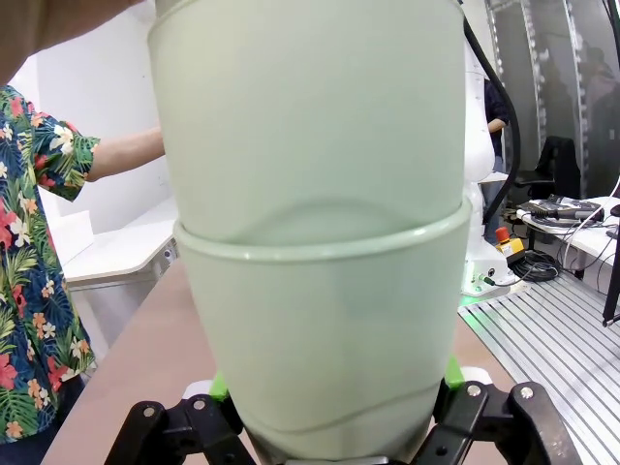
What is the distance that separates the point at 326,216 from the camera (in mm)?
63

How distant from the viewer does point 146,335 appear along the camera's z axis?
586 mm

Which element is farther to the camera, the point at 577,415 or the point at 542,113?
the point at 542,113

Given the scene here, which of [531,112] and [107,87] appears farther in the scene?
[531,112]

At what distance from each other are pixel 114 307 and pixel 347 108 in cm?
237.3

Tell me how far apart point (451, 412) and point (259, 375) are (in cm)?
5.3

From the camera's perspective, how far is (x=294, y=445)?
8.9cm

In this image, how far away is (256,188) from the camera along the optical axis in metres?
0.062

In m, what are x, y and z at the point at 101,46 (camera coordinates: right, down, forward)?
(-1.656, -1.570, 1.990)

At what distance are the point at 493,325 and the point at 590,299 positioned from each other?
1.000ft

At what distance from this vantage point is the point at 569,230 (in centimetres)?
86.1

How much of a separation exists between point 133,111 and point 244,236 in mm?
3248

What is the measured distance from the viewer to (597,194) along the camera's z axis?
2.482m

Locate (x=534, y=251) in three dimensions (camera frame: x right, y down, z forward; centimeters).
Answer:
(67.1, -0.2, 94.5)

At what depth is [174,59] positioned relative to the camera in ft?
0.187

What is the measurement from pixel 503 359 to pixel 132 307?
7.625 feet

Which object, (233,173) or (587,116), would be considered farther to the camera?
(587,116)

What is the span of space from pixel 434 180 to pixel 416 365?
0.150ft

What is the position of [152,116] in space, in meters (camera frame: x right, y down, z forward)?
(-1.651, -1.354, 3.065)

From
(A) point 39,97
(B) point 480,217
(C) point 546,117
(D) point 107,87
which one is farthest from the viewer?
(C) point 546,117

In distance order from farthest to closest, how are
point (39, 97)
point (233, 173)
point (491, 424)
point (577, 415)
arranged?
point (39, 97), point (577, 415), point (491, 424), point (233, 173)

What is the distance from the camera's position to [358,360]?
75mm

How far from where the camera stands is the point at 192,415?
0.092 m
